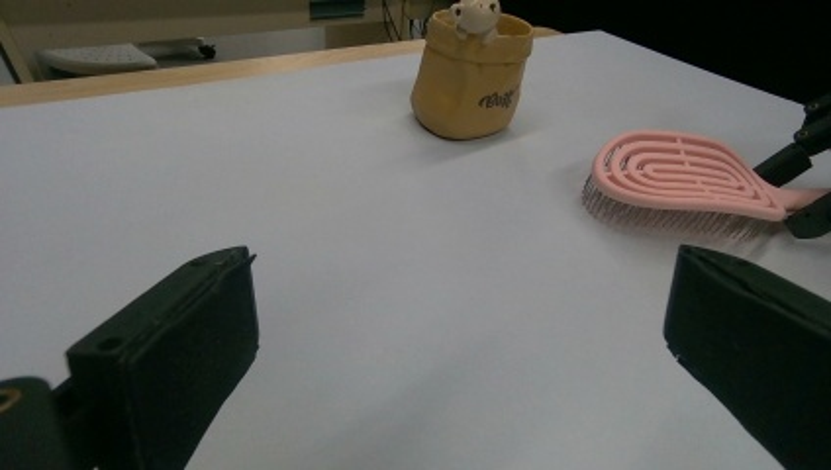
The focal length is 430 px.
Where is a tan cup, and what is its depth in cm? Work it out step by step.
Pixel: (469, 81)
Endpoints: (421, 62), (520, 87)
Size in pixels = √((520 − 421)² + (87 − 62)²) = 102 px
Physical size ≈ 7.6 cm
Distance = focal length × physical size ÷ size in pixels = 430 × 7.6 ÷ 102 = 32.0 cm
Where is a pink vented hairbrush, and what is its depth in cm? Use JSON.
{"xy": [671, 183], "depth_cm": 25.5}
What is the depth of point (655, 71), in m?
0.53
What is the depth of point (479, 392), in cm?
17.0
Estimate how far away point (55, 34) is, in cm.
106.6
